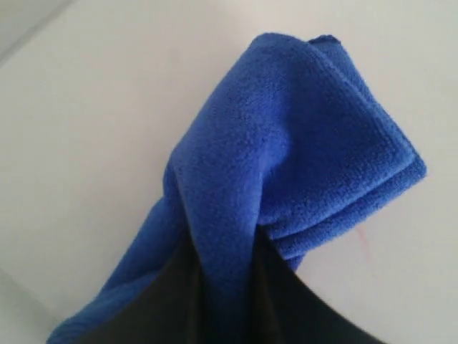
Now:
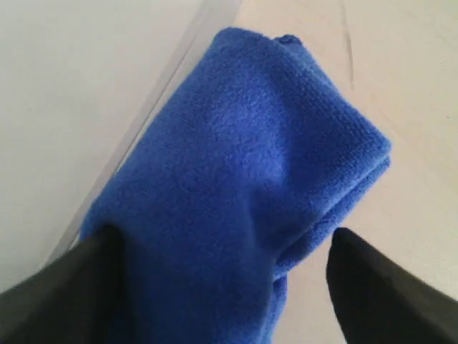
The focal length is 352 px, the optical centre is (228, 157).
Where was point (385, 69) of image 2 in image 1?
out of view
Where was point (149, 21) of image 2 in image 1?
out of view
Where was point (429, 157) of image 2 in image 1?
out of view
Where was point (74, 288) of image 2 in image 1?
on the gripper
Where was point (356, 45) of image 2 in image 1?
out of view
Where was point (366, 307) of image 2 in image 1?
on the gripper
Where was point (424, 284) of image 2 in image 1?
on the gripper
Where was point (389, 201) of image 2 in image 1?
out of view
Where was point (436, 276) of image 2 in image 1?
out of view
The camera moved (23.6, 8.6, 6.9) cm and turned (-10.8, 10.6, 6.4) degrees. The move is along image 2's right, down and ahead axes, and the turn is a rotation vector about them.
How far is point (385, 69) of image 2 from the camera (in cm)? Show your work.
In image 1: out of view, so can't triangulate
Depth by eye ≈ 16.5 cm
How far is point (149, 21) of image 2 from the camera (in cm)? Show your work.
In image 1: out of view, so can't triangulate
Depth by eye ≈ 13.6 cm
